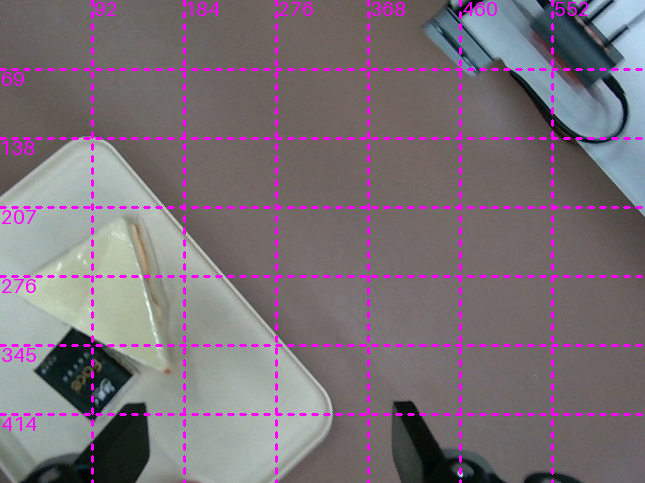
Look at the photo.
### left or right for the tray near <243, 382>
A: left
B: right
A: left

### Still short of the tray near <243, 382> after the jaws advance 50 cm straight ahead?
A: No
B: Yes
A: No

